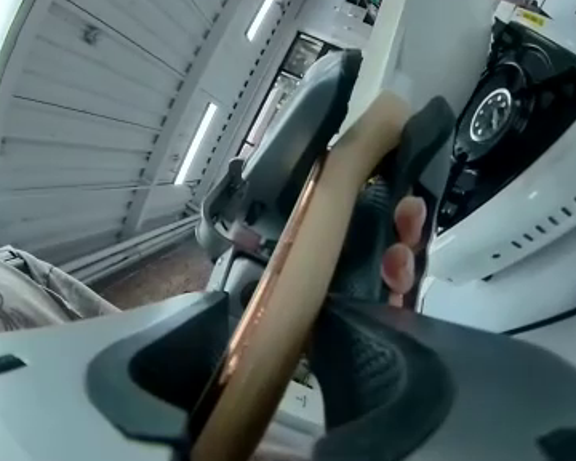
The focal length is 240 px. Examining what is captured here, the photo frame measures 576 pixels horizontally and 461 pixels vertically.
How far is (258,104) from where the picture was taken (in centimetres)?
357.0

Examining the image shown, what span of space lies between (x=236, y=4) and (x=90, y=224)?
124.29 inches

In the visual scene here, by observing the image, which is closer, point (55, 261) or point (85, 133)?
point (85, 133)

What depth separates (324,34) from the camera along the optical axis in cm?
307.4

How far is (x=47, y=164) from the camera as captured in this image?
1.34 meters

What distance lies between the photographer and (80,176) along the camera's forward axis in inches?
69.39

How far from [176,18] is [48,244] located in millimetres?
2592

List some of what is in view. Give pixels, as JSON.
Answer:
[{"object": "black stove", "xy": [524, 112]}, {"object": "frying pan", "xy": [290, 304]}]

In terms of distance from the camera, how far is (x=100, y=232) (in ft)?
8.14

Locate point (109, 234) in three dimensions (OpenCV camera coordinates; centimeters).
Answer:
(-227.6, 14.9, 268.8)

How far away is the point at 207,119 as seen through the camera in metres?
2.69

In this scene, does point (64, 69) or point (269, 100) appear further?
point (269, 100)

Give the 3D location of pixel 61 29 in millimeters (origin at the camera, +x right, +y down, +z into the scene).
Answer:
(-1468, -1206, 807)

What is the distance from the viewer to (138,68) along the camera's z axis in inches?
64.13

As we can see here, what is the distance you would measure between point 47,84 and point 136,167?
1.55m

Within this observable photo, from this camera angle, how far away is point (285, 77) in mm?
3394

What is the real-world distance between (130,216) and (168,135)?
124.1 cm

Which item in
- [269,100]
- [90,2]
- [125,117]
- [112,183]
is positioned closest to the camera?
[90,2]
